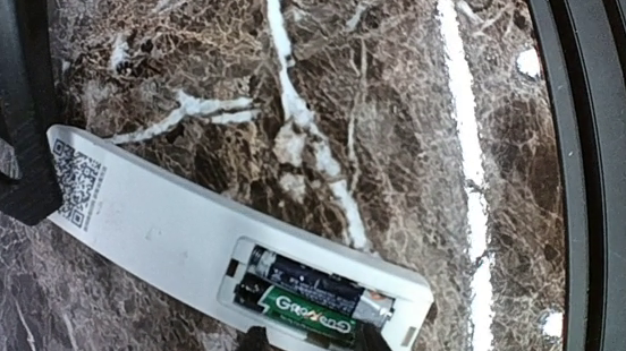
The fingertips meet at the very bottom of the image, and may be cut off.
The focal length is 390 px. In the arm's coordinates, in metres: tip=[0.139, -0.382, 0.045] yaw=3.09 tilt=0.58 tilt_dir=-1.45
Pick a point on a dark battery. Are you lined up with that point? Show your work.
Dark battery: pixel (337, 292)
Going straight down, the gripper lands at: (318, 323)
Gap right in the image ≈ 0.005 m
Gap up in the image ≈ 0.010 m
Image right, in the arm's axes = (cos(yaw), sin(yaw)) = (cos(3.09), sin(3.09)) = (-0.999, 0.052)
Image up, in the arm's axes = (-sin(yaw), cos(yaw)) = (-0.052, -0.999)
Move = gap right × image right + gap up × image up = 0.005 × (-0.999, 0.052) + 0.010 × (-0.052, -0.999) = (-0.006, -0.010) m
Target = tip + move = (0.139, -0.382) + (-0.006, -0.010) = (0.133, -0.392) m
Length of the move = √((-0.006)² + (-0.010)²) = 0.012 m
Lined up (within 0.02 m)? 0.012 < 0.02, so yes
